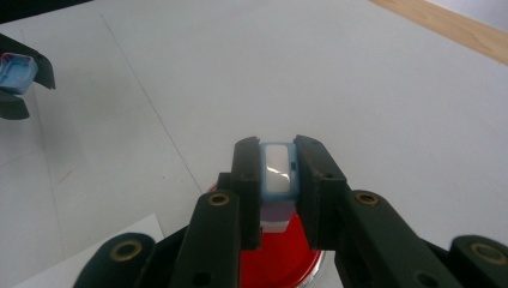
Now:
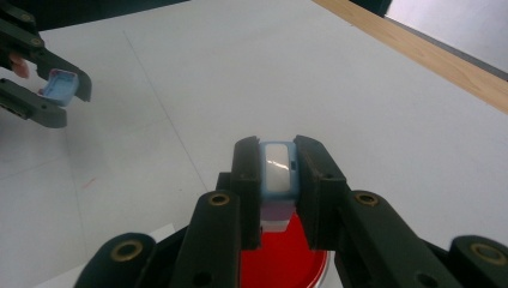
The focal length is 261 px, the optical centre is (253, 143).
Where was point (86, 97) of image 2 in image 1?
[51, 84]
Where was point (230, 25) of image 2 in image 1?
[214, 0]
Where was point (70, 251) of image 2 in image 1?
[45, 250]
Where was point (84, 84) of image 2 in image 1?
[44, 69]
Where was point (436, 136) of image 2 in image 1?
[443, 101]
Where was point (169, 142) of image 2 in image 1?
[151, 127]
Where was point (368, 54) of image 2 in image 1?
[365, 20]
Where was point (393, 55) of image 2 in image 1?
[392, 19]
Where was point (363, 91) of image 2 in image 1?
[360, 59]
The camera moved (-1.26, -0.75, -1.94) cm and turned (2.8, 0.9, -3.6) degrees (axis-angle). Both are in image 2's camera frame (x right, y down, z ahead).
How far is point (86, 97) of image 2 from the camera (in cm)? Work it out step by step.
Same point in image 1: (51, 84)
Lens distortion: small
Corrected for the turn = (51, 84) rotated by (-2.8, -0.9, 3.6) degrees = (50, 84)
Parallax in x = 50 - 86 = -36 px
Pixels from centre = 50 - 253 = -203 px
Depth = (focal length * move right - pixels from centre * move ahead) / parallax = (261 * (-1.26) - (-203) * (-1.94)) / (-36) = (-328.86 - 393.82) / (-36) = -722.68 / (-36) = 20.1 cm
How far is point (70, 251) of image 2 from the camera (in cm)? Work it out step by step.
Same point in image 1: (45, 250)
Lens distortion: small
Corrected for the turn = (45, 250) rotated by (-2.8, -0.9, 3.6) degrees = (27, 253)
Parallax in x = 27 - 70 = -43 px
Pixels from centre = 27 - 253 = -226 px
Depth = (focal length * move right - pixels from centre * move ahead) / parallax = (261 * (-1.26) - (-226) * (-1.94)) / (-43) = (-328.86 - 438.44) / (-43) = -767.3 / (-43) = 17.8 cm
